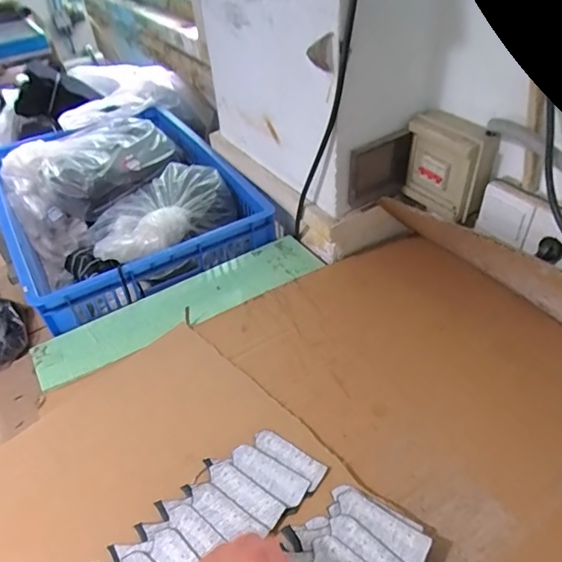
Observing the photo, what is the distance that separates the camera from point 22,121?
131.6cm

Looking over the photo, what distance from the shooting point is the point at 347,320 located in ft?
2.51

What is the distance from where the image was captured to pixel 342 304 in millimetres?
792

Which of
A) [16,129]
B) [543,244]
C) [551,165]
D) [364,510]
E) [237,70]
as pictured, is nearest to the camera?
[364,510]

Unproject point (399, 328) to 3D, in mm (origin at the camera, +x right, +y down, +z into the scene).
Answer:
(189, 76, 756)

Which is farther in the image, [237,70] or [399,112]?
[237,70]

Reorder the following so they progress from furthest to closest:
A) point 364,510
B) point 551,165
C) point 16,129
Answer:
point 16,129 > point 551,165 > point 364,510

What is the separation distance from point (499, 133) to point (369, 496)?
21.38 inches

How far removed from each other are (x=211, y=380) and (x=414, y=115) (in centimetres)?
55.3

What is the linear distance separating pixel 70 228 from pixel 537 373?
1003 mm

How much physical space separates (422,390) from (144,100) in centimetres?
109.3

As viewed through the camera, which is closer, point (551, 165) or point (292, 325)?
point (551, 165)

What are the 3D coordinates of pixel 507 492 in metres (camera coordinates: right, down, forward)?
(0.268, 0.250, 0.558)

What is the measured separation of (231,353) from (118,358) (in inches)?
7.26

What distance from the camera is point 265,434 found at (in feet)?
2.03

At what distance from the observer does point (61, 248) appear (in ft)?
3.62

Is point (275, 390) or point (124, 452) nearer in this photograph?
point (124, 452)

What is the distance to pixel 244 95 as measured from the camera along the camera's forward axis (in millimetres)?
951

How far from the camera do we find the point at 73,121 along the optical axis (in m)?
1.20

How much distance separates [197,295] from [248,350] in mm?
191

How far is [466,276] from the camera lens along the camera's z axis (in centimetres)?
86.5

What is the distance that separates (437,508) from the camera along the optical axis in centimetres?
54.9

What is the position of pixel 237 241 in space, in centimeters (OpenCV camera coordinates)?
(-8.7, -7.8, 94.2)
